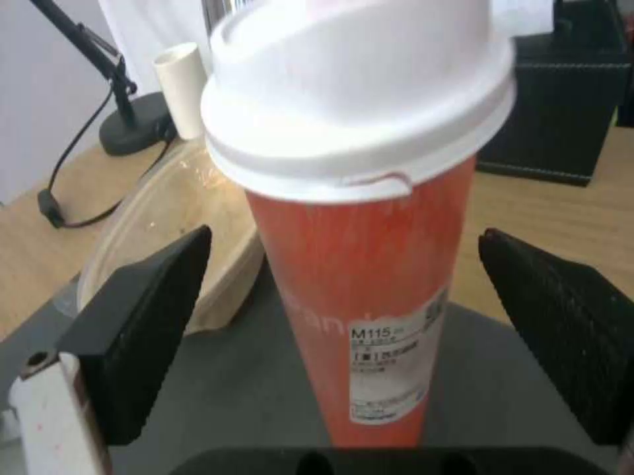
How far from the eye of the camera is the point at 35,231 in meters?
0.436

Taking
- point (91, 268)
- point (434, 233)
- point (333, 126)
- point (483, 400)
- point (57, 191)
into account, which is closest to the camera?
point (333, 126)

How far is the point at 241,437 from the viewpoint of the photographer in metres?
0.217

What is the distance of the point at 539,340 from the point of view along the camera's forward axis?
0.092 meters

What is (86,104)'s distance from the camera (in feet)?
2.815

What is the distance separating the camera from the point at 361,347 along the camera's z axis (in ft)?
0.347

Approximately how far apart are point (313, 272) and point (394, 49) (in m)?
0.047

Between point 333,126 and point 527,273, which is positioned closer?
point 333,126

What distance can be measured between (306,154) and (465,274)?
9.58 inches

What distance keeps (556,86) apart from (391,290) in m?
0.292

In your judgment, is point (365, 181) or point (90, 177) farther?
point (90, 177)

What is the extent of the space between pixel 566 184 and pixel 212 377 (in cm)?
35.7

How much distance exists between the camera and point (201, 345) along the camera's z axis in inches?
10.64

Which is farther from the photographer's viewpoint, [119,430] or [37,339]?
[37,339]

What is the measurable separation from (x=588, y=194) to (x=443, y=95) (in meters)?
0.332

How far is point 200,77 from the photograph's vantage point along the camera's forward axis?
480 millimetres

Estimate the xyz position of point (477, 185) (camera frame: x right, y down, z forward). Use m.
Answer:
(0.169, -0.040, 0.336)

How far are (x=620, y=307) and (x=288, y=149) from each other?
0.272ft

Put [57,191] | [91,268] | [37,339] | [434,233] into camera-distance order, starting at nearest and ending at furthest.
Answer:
1. [434,233]
2. [91,268]
3. [37,339]
4. [57,191]

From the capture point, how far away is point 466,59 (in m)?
0.067

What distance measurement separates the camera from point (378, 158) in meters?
0.064

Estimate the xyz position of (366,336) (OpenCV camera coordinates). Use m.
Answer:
(0.015, 0.024, 0.102)

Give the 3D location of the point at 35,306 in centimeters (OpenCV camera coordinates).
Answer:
(-30.2, 5.7, 34.0)
